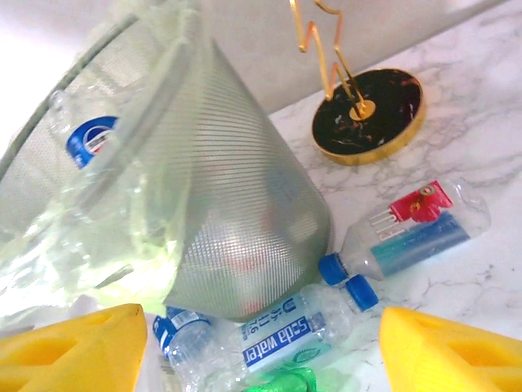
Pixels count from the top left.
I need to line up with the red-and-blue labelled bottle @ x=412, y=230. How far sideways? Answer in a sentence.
The left-right offset of the red-and-blue labelled bottle @ x=412, y=230 with respect to the end effector is 137mm right.
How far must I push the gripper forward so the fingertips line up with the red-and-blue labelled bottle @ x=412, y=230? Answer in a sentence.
Projected onto the approach axis, the distance from the fingertips to the red-and-blue labelled bottle @ x=412, y=230 comes to 188mm.
